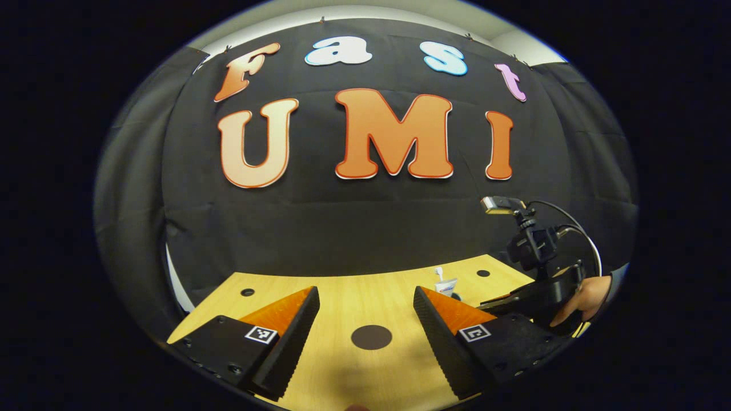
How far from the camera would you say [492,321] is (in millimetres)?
66

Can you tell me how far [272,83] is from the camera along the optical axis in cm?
45.5

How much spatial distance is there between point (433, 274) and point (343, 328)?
428 millimetres

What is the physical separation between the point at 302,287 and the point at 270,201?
0.376m

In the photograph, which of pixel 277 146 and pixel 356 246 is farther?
pixel 356 246

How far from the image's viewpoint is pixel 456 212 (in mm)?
655

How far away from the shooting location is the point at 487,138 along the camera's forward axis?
581mm

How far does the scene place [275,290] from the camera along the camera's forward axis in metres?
0.556

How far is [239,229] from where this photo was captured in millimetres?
562

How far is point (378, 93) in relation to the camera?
50.8cm

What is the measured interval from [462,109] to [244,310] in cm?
114.3

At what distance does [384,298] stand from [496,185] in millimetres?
693

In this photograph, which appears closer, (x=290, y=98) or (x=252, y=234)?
(x=290, y=98)

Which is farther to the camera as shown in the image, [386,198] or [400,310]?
[386,198]

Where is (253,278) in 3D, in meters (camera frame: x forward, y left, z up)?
(0.614, 0.469, -0.336)

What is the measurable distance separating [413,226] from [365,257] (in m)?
0.217

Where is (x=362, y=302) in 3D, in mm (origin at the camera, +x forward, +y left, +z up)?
(523, 7, -345)

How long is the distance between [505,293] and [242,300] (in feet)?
3.084

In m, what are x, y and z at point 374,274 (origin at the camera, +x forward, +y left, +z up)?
(0.678, -0.041, -0.294)

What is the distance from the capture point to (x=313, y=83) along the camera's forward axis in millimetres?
476

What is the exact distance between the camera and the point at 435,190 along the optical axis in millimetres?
618
